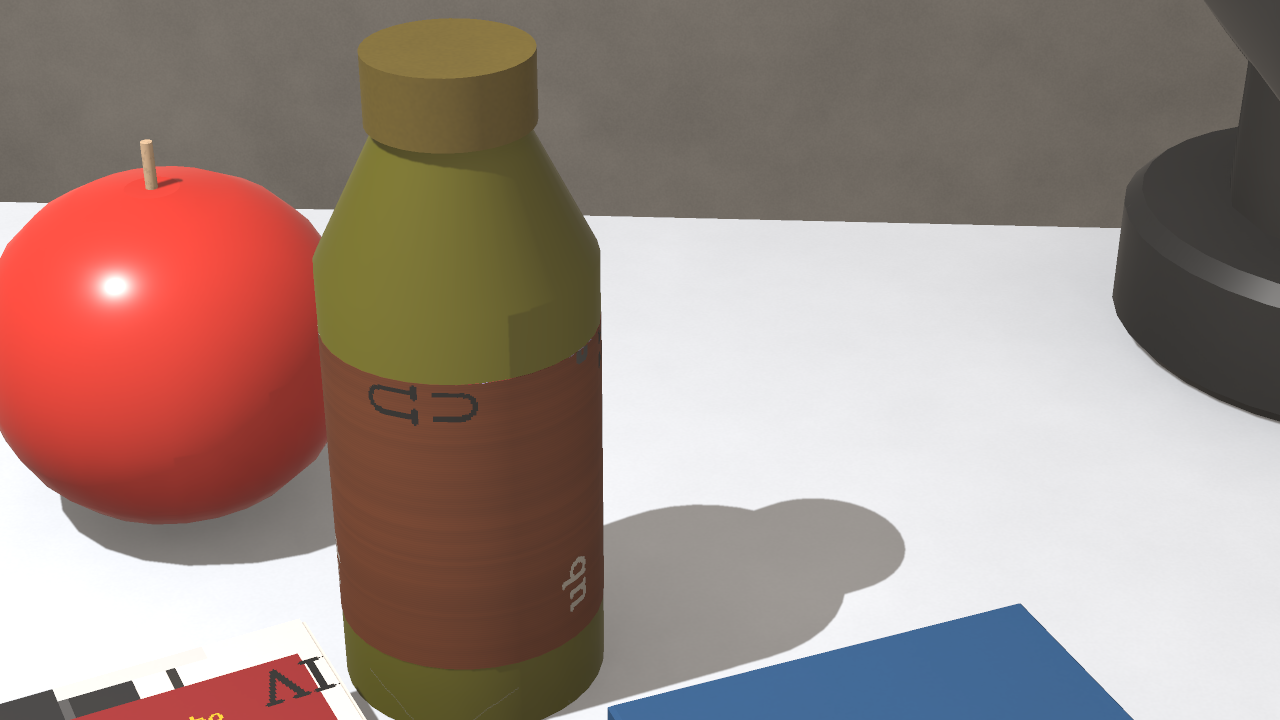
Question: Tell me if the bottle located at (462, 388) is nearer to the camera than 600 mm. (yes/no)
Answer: yes

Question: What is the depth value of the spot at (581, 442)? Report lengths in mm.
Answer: 355

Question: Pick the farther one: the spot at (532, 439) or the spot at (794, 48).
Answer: spot at (794, 48)

